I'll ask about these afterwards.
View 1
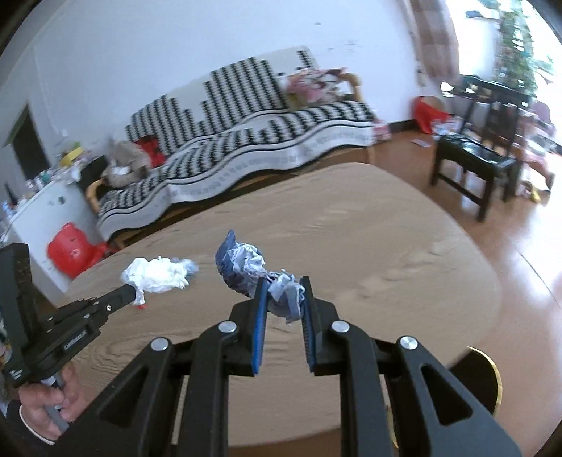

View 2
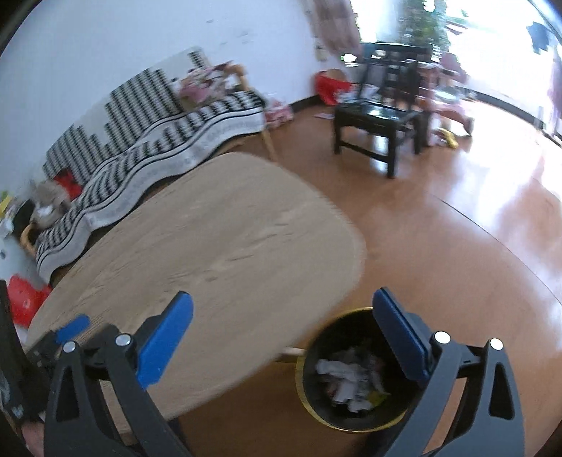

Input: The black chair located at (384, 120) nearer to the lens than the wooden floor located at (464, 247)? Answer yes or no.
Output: no
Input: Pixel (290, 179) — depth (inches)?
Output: Close to 16.5 inches.
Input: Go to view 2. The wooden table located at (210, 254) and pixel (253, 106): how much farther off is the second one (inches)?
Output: 26.7 inches farther.
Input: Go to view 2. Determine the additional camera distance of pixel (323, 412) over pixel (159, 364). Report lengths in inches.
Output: 10.2 inches.
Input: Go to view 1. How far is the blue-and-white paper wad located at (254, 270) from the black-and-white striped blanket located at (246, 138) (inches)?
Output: It comes to 38.4 inches.
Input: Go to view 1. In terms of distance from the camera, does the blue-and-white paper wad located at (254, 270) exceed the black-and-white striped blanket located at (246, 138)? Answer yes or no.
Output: no
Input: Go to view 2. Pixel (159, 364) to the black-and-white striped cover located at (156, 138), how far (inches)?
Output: Around 47.9 inches.
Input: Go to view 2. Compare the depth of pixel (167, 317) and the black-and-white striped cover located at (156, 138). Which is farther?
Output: The black-and-white striped cover located at (156, 138) is the farther one.
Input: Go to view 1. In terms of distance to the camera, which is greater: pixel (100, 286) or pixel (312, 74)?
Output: The farther one is pixel (312, 74).
